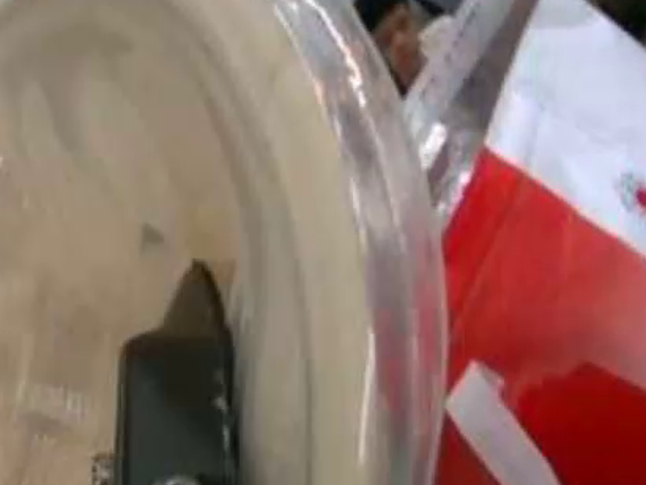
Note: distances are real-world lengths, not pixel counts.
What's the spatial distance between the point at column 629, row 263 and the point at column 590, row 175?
5.2 centimetres
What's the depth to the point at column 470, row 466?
43.9 centimetres
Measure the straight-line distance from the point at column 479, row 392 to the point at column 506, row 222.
7.3 centimetres
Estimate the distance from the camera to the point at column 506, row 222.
45.3 centimetres
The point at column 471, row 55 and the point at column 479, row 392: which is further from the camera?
the point at column 471, row 55
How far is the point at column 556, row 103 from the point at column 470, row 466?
19.6 centimetres
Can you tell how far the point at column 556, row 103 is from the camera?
53.5 centimetres
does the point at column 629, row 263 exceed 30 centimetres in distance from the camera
yes
